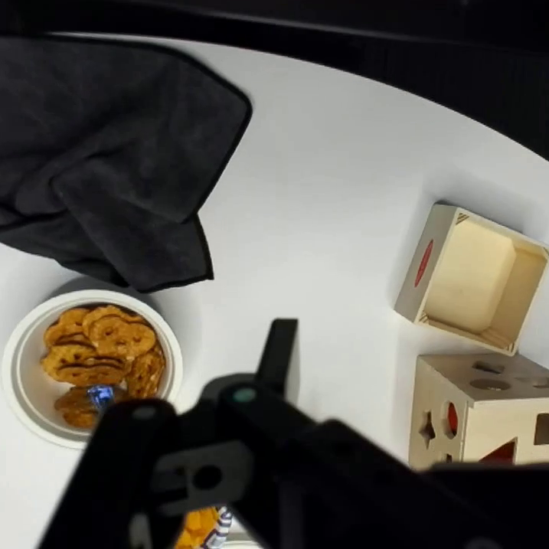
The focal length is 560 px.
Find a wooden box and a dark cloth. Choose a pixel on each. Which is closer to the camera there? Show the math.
Wooden box: pixel (478, 266), depth ≈ 66.7 cm
Dark cloth: pixel (83, 129), depth ≈ 52.7 cm
Compare the depths: 52.7 < 66.7
Answer: dark cloth
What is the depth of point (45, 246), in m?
0.526
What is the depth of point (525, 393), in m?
0.569
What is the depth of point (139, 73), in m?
0.534
